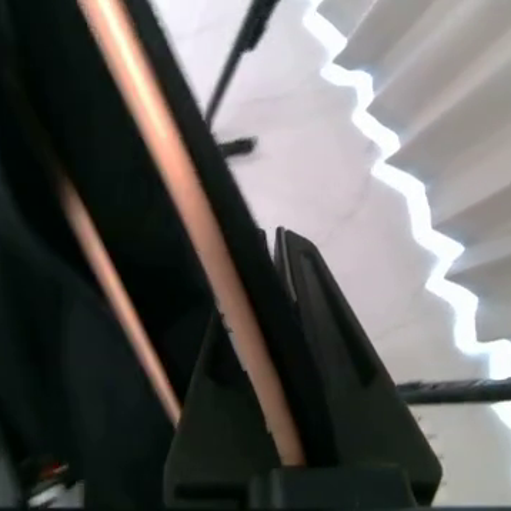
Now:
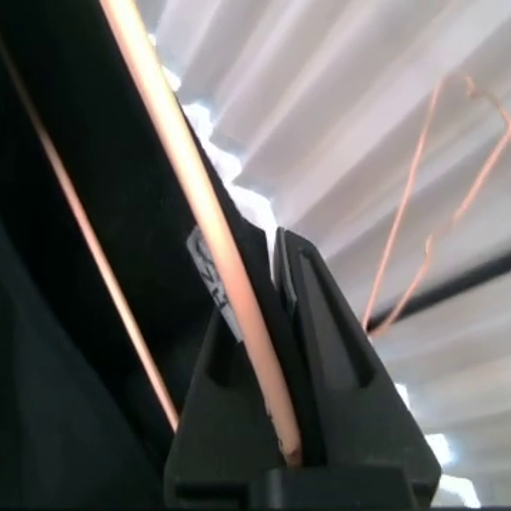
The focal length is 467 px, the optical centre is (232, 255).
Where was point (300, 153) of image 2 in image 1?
[481, 137]
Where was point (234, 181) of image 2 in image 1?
[389, 160]
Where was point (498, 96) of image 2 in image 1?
out of view
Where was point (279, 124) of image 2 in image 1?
[461, 101]
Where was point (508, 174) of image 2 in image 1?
out of view
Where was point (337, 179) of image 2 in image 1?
out of view
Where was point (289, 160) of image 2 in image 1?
[465, 143]
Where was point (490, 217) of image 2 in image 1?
out of view
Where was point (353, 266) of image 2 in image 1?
out of view
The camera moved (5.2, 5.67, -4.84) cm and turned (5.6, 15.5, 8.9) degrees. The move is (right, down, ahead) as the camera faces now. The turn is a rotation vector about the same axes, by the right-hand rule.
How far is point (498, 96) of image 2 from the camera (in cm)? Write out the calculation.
Match in image 1: out of view, so can't triangulate
Depth ≈ 94.1 cm
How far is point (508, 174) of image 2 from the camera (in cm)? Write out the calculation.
Match in image 1: out of view, so can't triangulate
Depth ≈ 98.0 cm
